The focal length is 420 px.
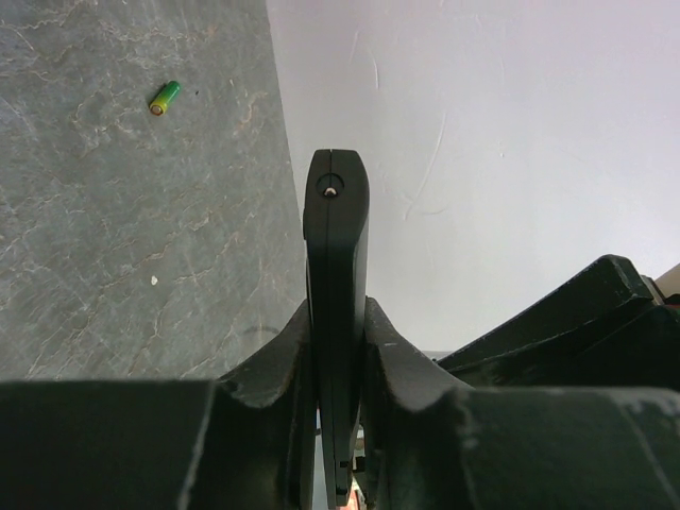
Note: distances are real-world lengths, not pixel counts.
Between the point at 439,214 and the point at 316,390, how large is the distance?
68.0 cm

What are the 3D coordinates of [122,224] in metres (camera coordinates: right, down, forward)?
(-0.140, -0.020, 0.260)

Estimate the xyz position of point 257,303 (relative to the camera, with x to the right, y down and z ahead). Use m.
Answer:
(-0.103, 0.055, 0.481)

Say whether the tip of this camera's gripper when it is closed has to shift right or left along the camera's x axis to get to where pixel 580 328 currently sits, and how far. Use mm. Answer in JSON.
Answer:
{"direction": "right", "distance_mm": 92}

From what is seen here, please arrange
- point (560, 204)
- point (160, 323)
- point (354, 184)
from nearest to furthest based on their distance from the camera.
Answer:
point (354, 184) < point (160, 323) < point (560, 204)

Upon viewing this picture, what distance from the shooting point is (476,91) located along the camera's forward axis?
0.71m

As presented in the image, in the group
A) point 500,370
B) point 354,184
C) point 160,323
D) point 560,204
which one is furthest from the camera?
point 560,204

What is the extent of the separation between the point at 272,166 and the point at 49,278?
16.92 inches

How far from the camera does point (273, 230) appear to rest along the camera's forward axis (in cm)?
57.5

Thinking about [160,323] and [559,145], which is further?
[559,145]

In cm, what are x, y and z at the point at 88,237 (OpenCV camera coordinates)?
(-14.3, -1.0, 22.9)

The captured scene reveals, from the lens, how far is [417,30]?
0.69 meters

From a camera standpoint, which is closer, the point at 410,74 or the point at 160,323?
the point at 160,323

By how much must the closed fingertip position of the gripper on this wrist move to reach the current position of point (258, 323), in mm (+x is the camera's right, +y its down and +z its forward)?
(-98, 58, 328)

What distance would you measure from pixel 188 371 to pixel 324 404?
23.5cm

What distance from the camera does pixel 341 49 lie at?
2.310 feet

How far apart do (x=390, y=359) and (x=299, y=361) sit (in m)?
0.02

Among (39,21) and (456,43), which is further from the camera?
(456,43)

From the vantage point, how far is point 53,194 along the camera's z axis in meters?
0.21

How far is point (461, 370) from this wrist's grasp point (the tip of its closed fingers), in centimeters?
6.5

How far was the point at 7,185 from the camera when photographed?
184 mm

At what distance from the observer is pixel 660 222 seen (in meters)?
0.72

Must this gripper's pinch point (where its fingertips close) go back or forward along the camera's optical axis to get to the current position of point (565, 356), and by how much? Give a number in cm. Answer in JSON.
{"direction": "forward", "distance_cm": 2.3}

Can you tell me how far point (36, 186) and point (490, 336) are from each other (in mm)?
223

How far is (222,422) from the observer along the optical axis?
36 mm

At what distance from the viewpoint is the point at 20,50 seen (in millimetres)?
199

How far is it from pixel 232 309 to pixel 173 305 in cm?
10.5
